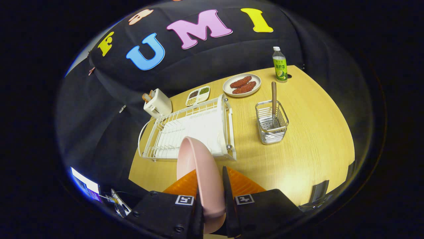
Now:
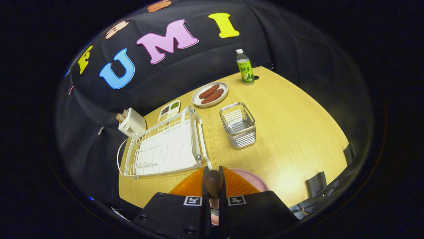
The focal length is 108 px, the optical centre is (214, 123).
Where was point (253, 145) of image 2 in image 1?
[279, 143]
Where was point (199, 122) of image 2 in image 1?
[229, 111]
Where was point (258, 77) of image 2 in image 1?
[291, 76]
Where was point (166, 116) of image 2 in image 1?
[194, 100]
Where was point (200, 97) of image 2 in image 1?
[231, 86]
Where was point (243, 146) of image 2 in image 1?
[270, 143]
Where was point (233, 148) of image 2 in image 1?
[260, 142]
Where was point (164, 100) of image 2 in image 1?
[193, 84]
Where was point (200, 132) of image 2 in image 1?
[230, 122]
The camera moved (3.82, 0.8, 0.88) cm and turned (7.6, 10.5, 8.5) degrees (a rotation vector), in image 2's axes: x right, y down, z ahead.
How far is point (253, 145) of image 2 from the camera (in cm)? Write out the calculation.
Match in image 1: (279, 143)
Lens distortion: too large to triangulate
Depth by eye: about 29.0 cm
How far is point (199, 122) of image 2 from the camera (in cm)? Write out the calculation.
Match in image 1: (229, 111)
Lens distortion: small
With the camera's turn undone = (229, 111) rotated by (-7.6, -10.5, -8.5) degrees = (208, 125)
Disparity in x = 208 - 199 = 9 px, too small to triangulate
Depth by eye: about 43.5 cm
